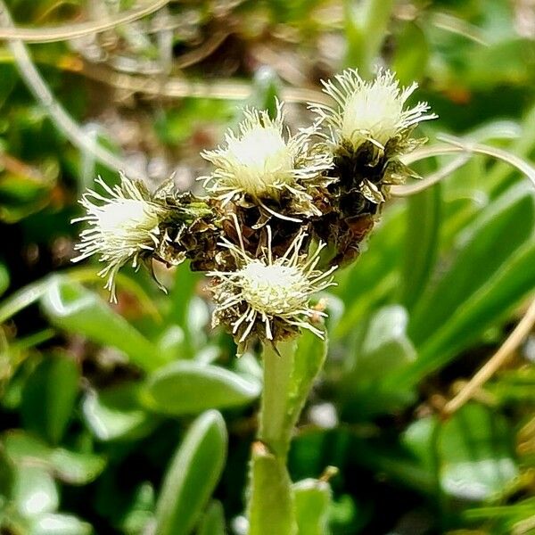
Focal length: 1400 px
Find the distance between the white florets at (271, 289) and the flower stem at (278, 430).
a: 2.8 cm b: 1.7 cm
b: 1.7 cm
The cluster of flower heads at (269, 209) is how far from the camera?
a: 7.3 cm b: 13.3 cm
a: 7.3 cm
Work out whether the flower stem at (278, 430) or point (244, 439) is the more distant one.
a: point (244, 439) b: the flower stem at (278, 430)
a: point (244, 439)
distance from the cluster of flower heads at (269, 209) to point (244, 439)?
a: 7.3 cm b: 3.8 cm
b: 3.8 cm
